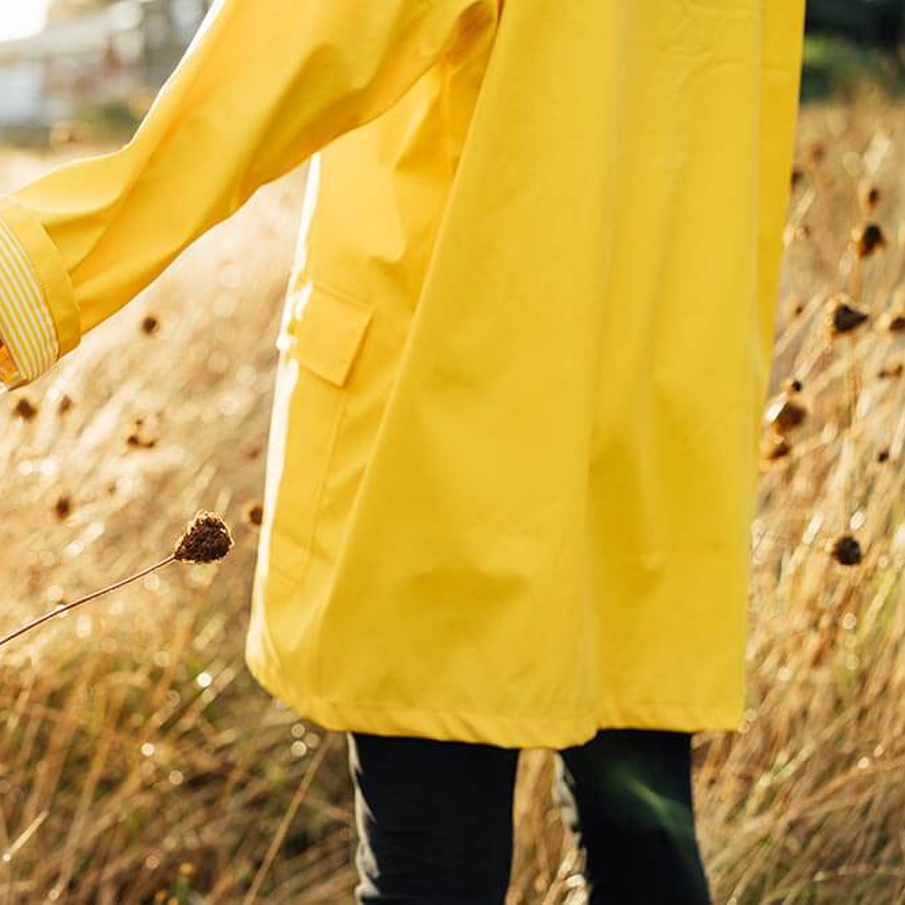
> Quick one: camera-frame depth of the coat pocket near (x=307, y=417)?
Somewhere near 5.7 feet.
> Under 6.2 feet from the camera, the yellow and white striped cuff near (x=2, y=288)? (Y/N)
Y
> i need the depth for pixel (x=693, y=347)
It's roughly 5.6 feet from the lens.
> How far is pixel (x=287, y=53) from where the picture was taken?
5.0 feet.
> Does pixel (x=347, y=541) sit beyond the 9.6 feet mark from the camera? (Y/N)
N
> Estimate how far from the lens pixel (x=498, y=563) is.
Estimated at 5.4 feet.
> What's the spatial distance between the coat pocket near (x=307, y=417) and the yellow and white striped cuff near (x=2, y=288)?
Somewhere around 1.3 feet.
